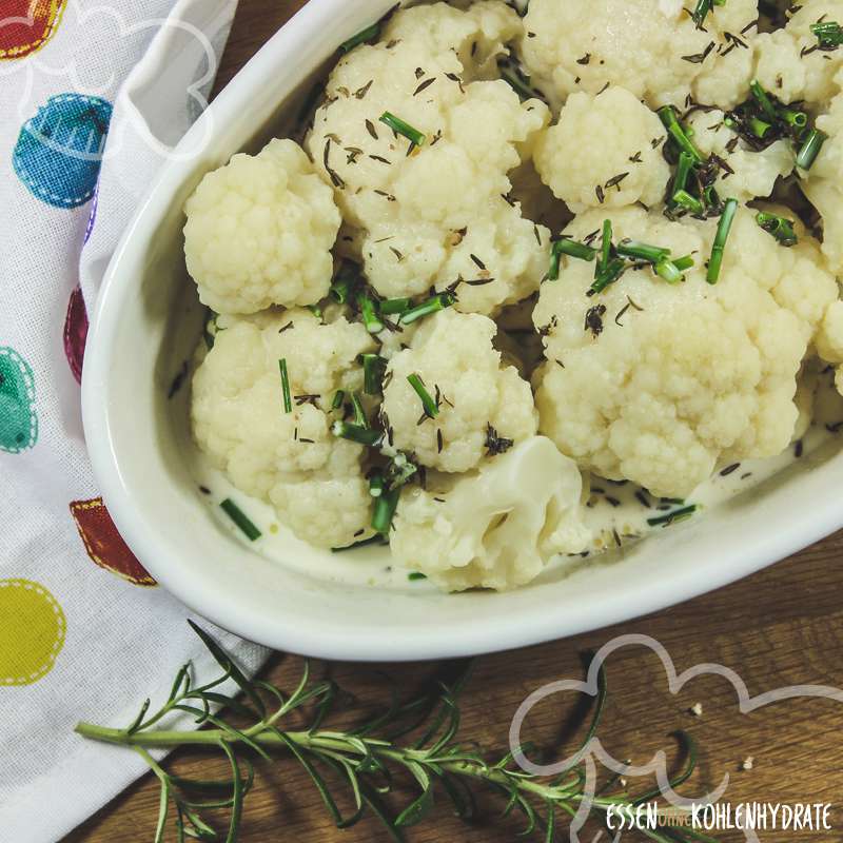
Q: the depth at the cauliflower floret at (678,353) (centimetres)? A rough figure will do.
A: 30
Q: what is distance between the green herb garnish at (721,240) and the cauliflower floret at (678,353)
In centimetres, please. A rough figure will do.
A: 3
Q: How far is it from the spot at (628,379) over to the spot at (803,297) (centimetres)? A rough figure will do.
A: 4
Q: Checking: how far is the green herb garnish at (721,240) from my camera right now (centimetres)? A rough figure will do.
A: 30
